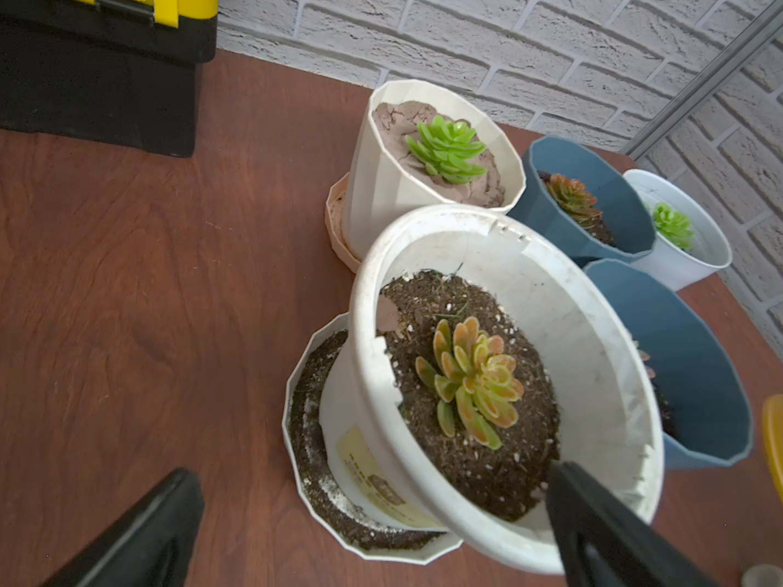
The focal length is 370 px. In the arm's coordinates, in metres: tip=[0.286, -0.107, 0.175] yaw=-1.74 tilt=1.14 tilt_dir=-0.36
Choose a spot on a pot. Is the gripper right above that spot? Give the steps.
Pot: at (435, 214)
Going straight down, the gripper lands at: (269, 522)
Gap right in the picture ≈ 0.046 m
Gap up in the picture ≈ 0.129 m
Picture right, in the arm's axes = (cos(yaw), sin(yaw)) = (cos(-1.74), sin(-1.74)) = (-0.168, -0.986)
Picture up, in the arm's axes = (-sin(yaw), cos(yaw)) = (0.986, -0.168)
Move = gap right · picture right + gap up · picture up = 0.046 · (-0.168, -0.986) + 0.129 · (0.986, -0.168) = (0.119, -0.067) m
Target = tip + move = (0.286, -0.107) + (0.119, -0.067) = (0.405, -0.174) m
Distance to move = √(0.119² + (-0.067)²) = 0.137 m
Lined up (within 0.02 m)? 0.137 ≥ 0.02, so no
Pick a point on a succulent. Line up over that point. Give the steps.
Succulent: at (472, 379)
Going straight down, the gripper lands at: (269, 522)
Gap right in the picture ≈ 0.076 m
Gap up in the picture ≈ 0.055 m
Picture right, in the arm's axes = (cos(yaw), sin(yaw)) = (cos(-1.74), sin(-1.74)) = (-0.168, -0.986)
Picture up, in the arm's axes = (-sin(yaw), cos(yaw)) = (0.986, -0.168)
Move = gap right · picture right + gap up · picture up = 0.076 · (-0.168, -0.986) + 0.055 · (0.986, -0.168) = (0.041, -0.084) m
Target = tip + move = (0.286, -0.107) + (0.041, -0.084) = (0.327, -0.191) m
Distance to move = √(0.041² + (-0.084)²) = 0.093 m
Lined up before the move (within 0.02 m)? 0.093 ≥ 0.02, so no
